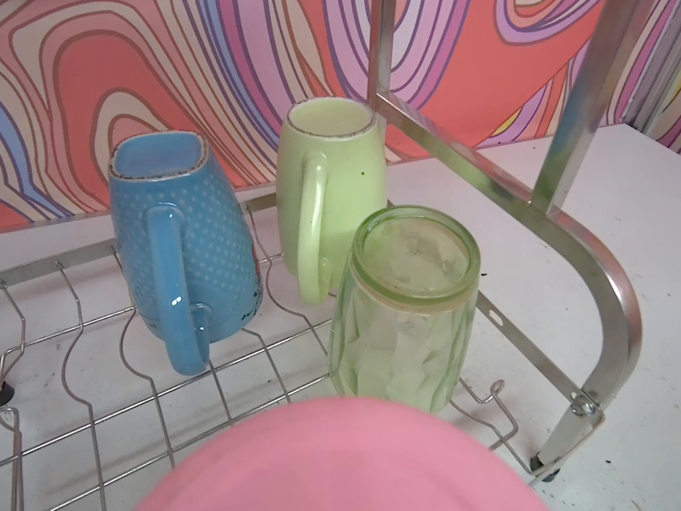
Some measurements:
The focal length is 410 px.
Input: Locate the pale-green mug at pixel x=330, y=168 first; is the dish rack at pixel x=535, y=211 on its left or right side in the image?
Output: right
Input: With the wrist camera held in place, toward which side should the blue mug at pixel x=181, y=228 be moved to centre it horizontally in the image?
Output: right
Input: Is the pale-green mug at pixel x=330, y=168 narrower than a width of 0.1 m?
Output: Yes.
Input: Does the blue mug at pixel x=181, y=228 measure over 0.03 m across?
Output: Yes.
